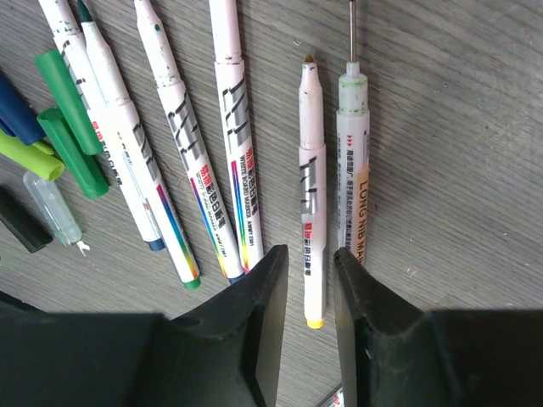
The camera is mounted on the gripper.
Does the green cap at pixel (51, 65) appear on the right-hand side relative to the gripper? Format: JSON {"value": false}
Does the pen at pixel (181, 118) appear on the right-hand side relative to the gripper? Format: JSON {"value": false}
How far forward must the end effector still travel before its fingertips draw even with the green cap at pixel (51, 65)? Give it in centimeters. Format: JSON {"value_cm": 4.6}
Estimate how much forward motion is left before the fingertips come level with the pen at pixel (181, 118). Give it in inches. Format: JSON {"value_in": 1.3}
